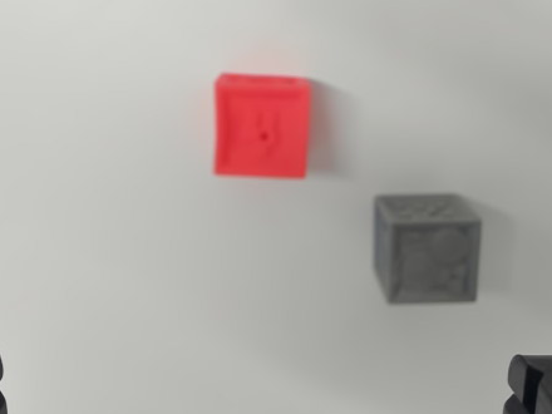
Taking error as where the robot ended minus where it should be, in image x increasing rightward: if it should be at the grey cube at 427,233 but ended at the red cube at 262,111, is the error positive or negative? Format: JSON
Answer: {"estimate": "negative"}
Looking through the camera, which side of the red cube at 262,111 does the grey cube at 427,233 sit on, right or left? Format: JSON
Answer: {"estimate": "right"}
